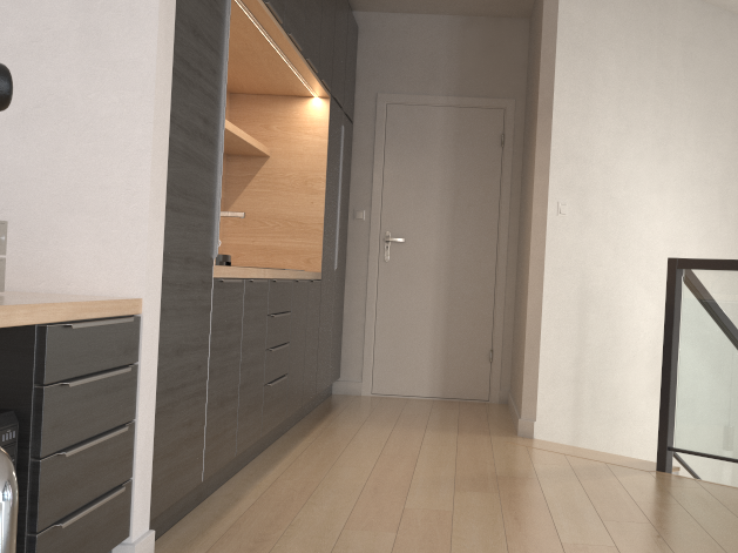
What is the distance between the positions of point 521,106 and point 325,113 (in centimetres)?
174

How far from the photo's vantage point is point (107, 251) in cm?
281

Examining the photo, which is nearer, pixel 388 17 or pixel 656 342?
pixel 656 342

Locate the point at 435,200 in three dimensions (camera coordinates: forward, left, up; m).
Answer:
(7.30, -0.47, 0.54)

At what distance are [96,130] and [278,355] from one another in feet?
7.25

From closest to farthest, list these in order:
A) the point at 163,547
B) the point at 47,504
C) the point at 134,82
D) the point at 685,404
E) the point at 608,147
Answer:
the point at 47,504
the point at 134,82
the point at 163,547
the point at 685,404
the point at 608,147

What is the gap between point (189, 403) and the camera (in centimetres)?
332

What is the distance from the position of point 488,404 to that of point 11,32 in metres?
4.92

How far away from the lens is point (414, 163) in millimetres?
7317

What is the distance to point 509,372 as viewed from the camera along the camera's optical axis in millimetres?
7250

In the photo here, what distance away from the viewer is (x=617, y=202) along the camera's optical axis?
19.8 ft

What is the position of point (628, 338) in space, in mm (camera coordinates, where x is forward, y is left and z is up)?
(6159, -1554, -373)

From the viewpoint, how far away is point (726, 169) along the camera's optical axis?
267 inches

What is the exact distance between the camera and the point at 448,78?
7.30m

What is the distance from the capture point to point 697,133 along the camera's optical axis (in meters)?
6.55

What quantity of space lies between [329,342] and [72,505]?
4306 millimetres

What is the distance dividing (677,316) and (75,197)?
3.00 metres

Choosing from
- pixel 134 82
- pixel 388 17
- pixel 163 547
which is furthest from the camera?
pixel 388 17

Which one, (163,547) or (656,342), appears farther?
(656,342)

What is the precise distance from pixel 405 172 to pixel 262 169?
4.76ft

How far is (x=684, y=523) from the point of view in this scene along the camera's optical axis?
12.3ft

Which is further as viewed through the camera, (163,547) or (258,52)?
(258,52)

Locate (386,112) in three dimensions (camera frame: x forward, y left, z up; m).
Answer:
(7.37, -0.13, 1.16)
